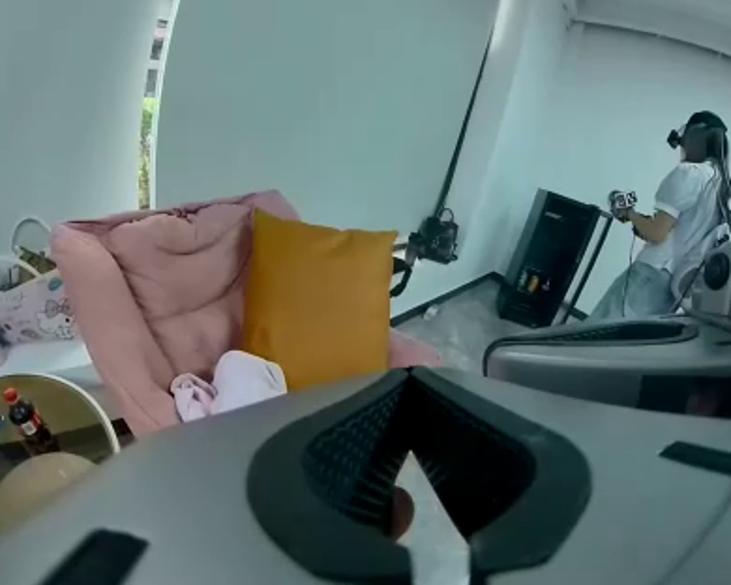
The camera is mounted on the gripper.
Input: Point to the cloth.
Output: (233, 385)
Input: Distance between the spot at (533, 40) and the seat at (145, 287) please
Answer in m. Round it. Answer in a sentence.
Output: The estimated distance from the seat at (145, 287) to the spot at (533, 40) is 2.31 m.
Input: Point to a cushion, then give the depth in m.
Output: (319, 306), 0.66 m
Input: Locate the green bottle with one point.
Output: I don't see a green bottle.
